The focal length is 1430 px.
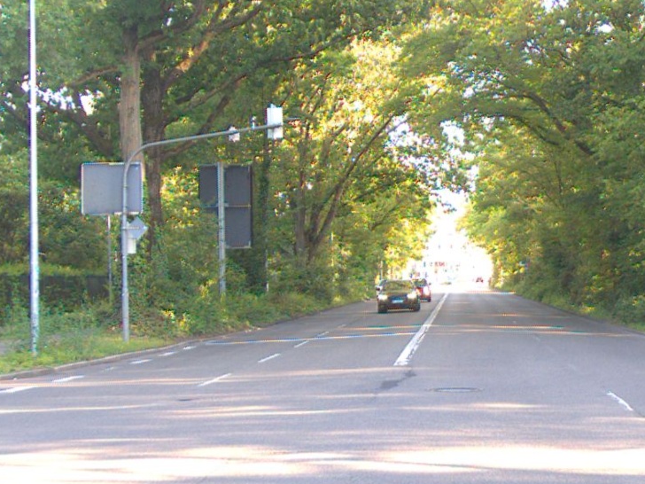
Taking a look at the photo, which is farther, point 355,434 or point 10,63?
point 10,63

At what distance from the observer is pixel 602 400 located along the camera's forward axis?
56.9ft

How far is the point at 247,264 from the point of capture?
60484 millimetres

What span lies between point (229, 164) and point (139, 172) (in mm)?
17603

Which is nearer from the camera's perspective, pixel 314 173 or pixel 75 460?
pixel 75 460

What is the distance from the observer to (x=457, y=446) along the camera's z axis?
1337cm

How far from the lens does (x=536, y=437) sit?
1398 centimetres

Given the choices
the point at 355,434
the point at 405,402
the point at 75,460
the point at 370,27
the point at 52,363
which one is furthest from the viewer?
the point at 370,27

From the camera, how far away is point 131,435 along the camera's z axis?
1548cm

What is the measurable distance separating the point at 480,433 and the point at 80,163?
30.6m

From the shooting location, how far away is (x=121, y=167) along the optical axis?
123ft

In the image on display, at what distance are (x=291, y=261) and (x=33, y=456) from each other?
190ft

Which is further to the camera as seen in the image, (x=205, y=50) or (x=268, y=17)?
(x=268, y=17)

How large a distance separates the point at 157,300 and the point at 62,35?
1007 cm

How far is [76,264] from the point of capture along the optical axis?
2679 inches

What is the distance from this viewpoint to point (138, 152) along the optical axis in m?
37.2

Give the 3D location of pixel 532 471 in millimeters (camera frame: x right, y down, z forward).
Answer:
(1710, 1778, 11515)

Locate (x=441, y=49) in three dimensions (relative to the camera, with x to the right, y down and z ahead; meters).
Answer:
(4.79, -7.41, 57.82)

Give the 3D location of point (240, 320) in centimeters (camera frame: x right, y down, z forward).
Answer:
(-277, 257, 4960)

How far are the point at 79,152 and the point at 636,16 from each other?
20.4 meters

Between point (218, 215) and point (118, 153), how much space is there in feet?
22.7

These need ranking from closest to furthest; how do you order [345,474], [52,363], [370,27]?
[345,474] → [52,363] → [370,27]

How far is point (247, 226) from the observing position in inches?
2168
